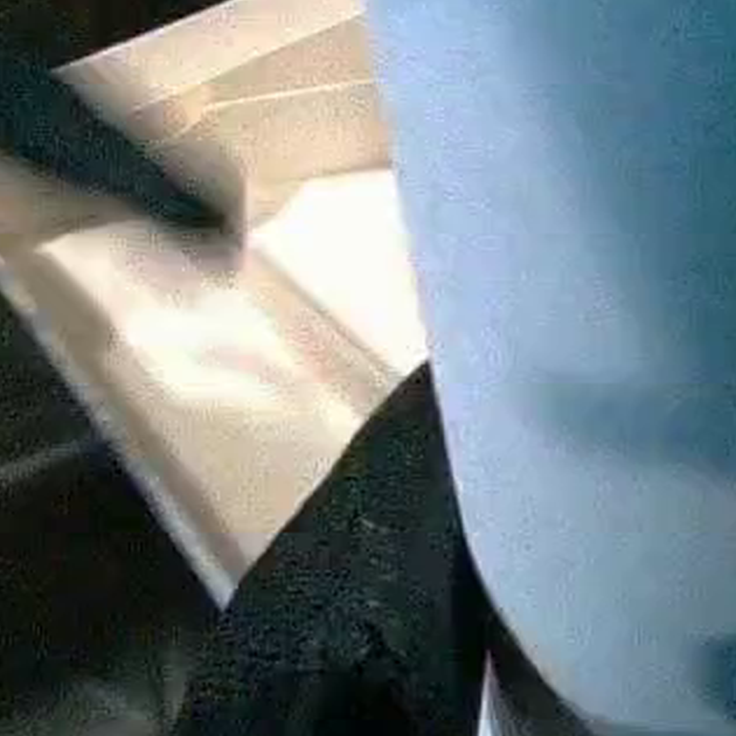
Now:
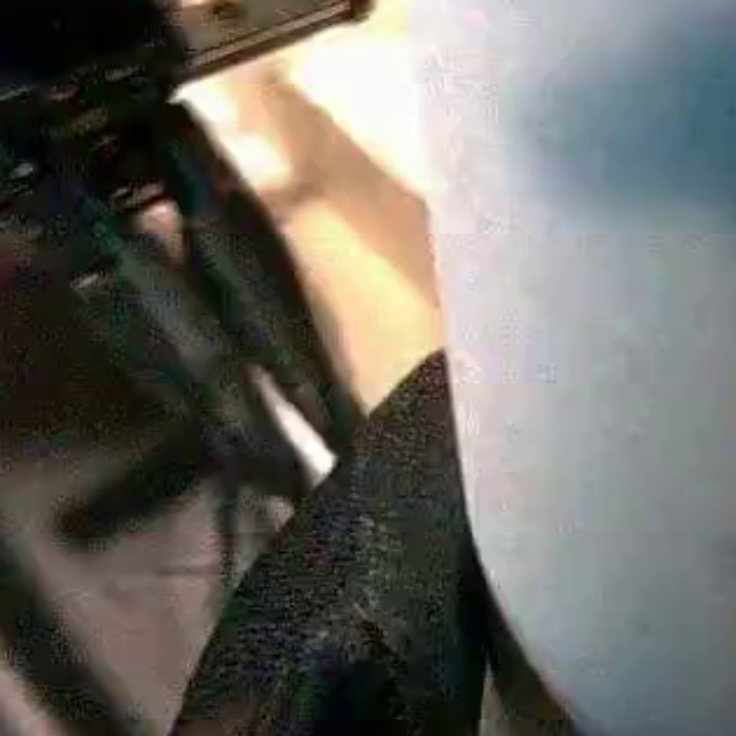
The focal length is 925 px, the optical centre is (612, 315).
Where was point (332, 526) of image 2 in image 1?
on the gripper
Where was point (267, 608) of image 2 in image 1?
on the gripper
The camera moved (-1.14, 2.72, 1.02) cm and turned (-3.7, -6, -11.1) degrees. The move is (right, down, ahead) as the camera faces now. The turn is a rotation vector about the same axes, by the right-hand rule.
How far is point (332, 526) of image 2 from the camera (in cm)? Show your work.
In image 1: it moves with the camera, so can't triangulate
Depth by eye ≈ 7.2 cm
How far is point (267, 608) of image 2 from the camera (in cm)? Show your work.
In image 1: it moves with the camera, so can't triangulate
Depth by eye ≈ 6.6 cm
